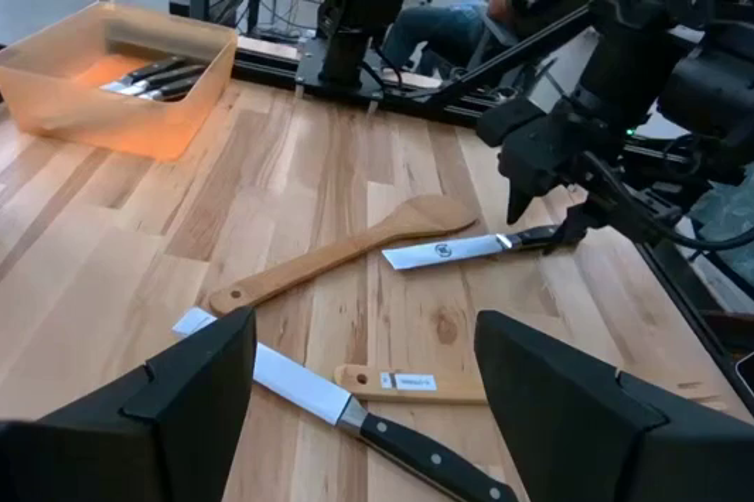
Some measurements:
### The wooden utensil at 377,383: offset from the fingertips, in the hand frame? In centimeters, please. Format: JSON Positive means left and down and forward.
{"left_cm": -2.2, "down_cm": 13.2, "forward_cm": 16.9}

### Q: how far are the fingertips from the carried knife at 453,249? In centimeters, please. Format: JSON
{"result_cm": 34.9}

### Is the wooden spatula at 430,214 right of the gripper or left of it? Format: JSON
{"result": "right"}

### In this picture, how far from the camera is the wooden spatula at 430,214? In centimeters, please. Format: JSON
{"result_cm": 48.3}

